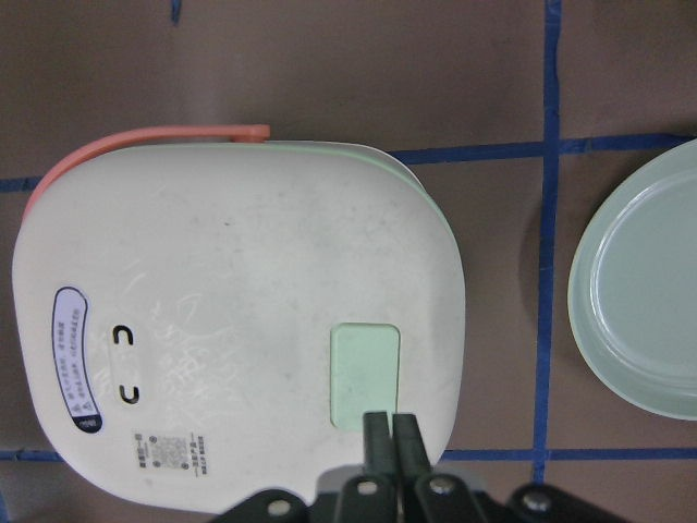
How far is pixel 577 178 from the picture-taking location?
0.340 metres

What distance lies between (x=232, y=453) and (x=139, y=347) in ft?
0.185

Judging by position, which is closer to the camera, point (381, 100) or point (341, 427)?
point (341, 427)

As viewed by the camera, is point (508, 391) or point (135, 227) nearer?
point (135, 227)

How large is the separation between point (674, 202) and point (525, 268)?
0.337ft

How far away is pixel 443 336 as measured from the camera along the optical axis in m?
0.190

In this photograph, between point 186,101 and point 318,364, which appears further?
point 186,101

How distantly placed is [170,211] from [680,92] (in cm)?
32.1

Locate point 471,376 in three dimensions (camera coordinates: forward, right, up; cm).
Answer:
(38.4, 8.8, -9.0)

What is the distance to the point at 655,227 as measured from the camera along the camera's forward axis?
33.4 cm

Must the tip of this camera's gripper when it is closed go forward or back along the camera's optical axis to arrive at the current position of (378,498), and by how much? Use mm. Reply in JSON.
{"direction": "back", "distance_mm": 50}

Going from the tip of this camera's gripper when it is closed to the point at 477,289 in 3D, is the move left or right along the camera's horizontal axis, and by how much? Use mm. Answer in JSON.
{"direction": "right", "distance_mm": 78}

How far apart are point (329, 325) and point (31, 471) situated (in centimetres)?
41.3

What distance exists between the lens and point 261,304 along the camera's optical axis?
0.185m

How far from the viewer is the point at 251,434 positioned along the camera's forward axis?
19.9 centimetres

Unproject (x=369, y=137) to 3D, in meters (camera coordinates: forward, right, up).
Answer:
(0.345, 0.010, 0.082)

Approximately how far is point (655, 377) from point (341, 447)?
272 millimetres

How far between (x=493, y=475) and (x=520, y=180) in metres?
0.237

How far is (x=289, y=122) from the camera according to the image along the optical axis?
1.139 feet

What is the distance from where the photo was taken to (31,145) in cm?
36.7

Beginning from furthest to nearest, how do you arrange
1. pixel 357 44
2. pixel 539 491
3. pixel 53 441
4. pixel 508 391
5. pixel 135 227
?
pixel 508 391
pixel 357 44
pixel 53 441
pixel 135 227
pixel 539 491

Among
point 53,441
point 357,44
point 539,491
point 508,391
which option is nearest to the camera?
point 539,491

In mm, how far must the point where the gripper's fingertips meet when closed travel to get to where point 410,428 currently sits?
18

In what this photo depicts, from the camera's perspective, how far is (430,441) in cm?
20.0

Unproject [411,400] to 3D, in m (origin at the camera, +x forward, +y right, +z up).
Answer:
(0.193, 0.022, -0.055)

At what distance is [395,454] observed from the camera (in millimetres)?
131

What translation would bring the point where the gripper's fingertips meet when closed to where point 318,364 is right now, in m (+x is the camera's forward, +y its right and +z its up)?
(0.030, -0.025, 0.020)
